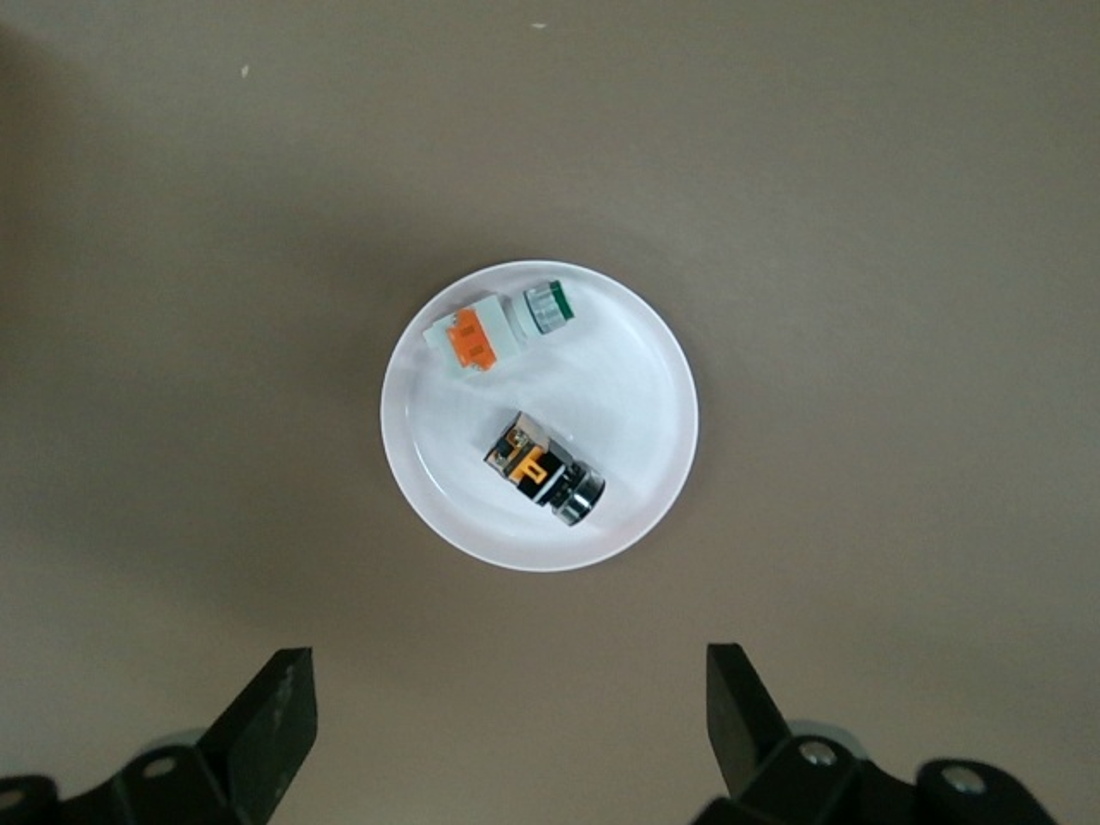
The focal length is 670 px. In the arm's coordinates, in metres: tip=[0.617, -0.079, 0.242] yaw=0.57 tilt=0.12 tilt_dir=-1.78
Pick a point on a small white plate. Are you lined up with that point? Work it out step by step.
Small white plate: at (605, 382)
Spot straight below the gripper: (565, 434)
Offset right in the picture ≈ 0.024 m
Offset up in the picture ≈ 0.032 m
Picture right, in the arm's axes = (cos(yaw), sin(yaw)) = (cos(0.57), sin(0.57)) = (0.842, 0.540)
Picture up, in the arm's axes = (-sin(yaw), cos(yaw)) = (-0.540, 0.842)
Move = offset right * picture right + offset up * picture up = 0.024 * (0.842, 0.540) + 0.032 * (-0.540, 0.842) = (0.003, 0.040) m
New position = tip + move = (0.617, -0.079) + (0.003, 0.040) = (0.620, -0.039) m
Length of the move = sqrt(0.003^2 + 0.040^2) = 0.040 m
Lined up (within 0.02 m)? 0.040 >= 0.02, so no
